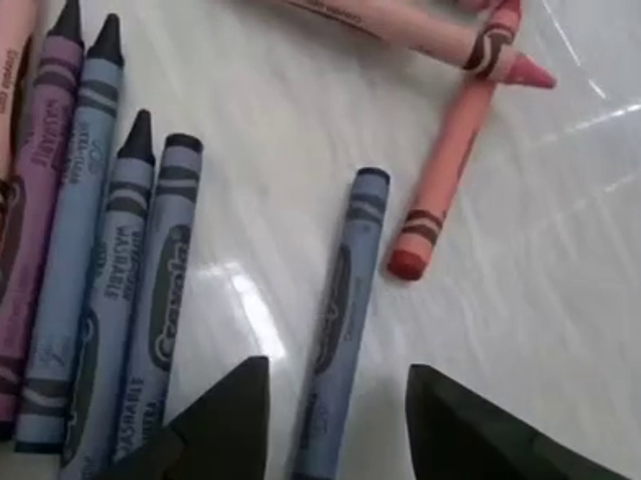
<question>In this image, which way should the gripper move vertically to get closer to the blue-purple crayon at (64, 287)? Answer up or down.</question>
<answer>up</answer>
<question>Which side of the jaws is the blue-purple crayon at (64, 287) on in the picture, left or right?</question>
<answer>left</answer>
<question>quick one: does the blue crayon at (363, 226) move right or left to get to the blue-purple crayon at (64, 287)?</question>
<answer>left</answer>
